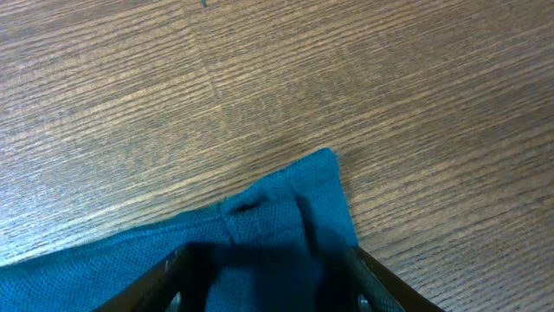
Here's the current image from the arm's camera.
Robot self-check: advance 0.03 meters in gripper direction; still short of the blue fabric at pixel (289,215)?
no
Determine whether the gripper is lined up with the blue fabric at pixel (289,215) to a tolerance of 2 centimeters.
yes
